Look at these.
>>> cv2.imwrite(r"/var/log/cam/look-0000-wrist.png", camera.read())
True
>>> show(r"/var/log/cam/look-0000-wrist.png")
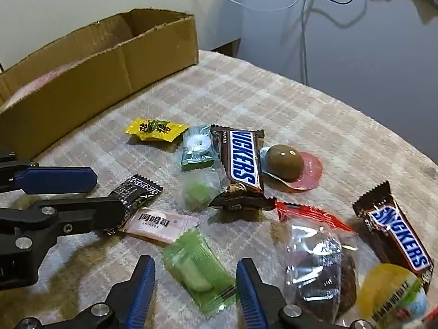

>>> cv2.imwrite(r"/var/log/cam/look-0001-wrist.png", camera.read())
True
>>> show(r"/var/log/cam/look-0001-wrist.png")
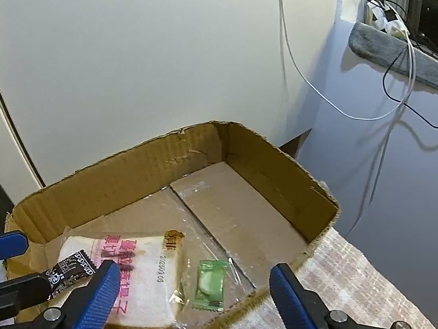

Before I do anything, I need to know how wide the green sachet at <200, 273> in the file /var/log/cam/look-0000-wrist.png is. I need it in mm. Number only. 24
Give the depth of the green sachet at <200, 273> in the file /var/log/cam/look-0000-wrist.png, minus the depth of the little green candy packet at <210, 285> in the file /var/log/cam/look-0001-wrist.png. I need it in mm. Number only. -74
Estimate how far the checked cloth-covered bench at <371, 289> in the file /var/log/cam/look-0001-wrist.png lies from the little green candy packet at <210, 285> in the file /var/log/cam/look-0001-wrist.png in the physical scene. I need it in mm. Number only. 163
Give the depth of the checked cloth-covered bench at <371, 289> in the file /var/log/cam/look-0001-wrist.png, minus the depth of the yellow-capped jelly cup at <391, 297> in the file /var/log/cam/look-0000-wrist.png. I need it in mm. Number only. 93
